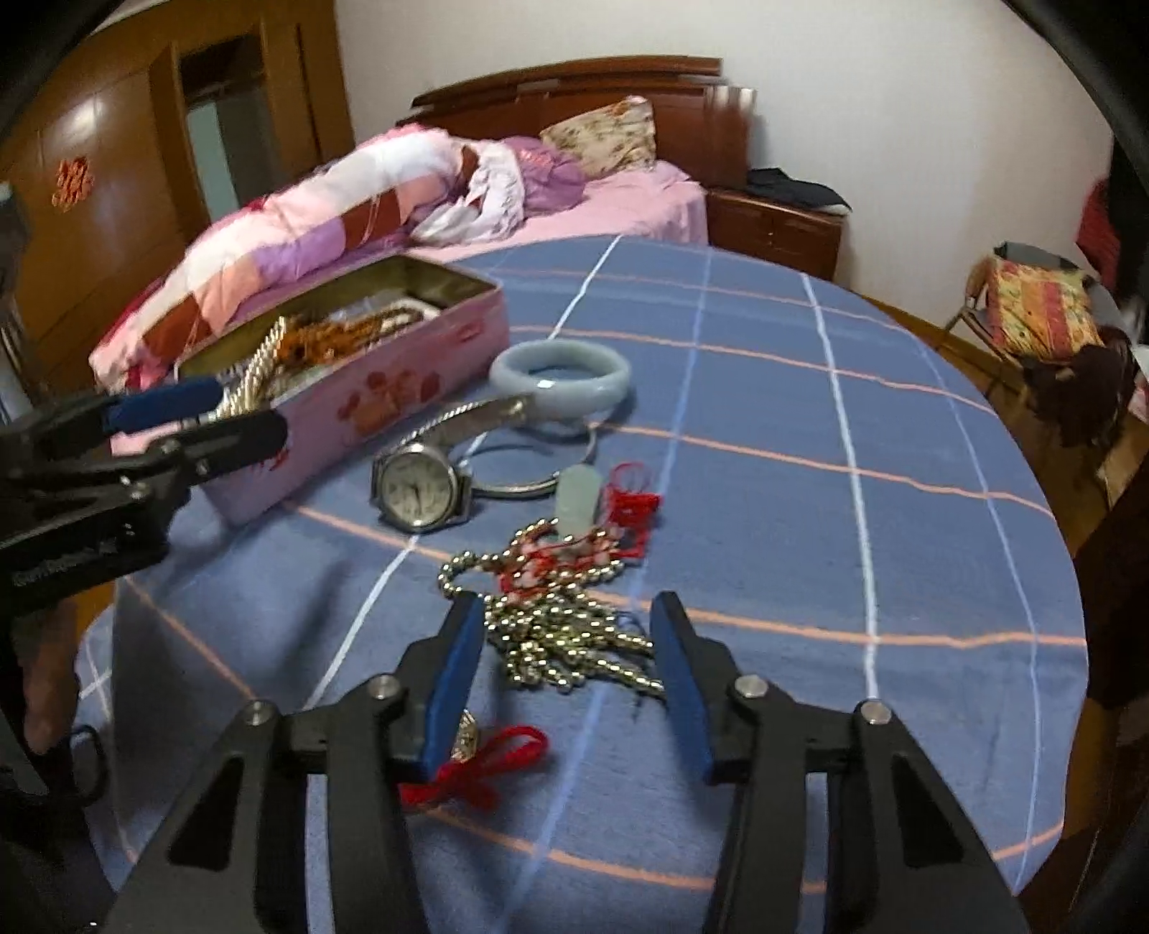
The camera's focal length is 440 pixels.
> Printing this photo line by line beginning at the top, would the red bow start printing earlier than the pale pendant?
no
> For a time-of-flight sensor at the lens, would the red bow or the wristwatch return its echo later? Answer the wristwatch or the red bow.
the wristwatch
